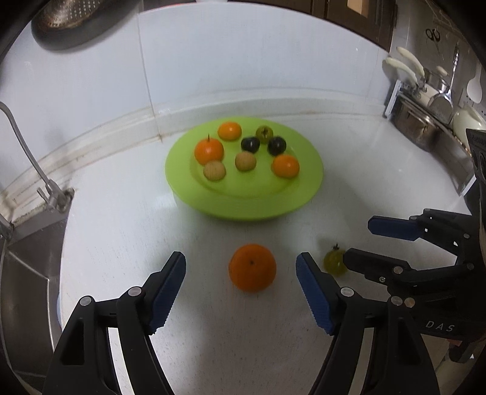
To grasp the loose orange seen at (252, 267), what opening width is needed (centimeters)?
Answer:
3.9cm or so.
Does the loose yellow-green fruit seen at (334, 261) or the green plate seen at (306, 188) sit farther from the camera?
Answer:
The green plate is more distant.
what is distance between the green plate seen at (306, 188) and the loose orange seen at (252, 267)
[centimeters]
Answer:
Somewhere around 12.4cm.
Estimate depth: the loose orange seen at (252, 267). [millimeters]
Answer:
About 140mm from the camera.
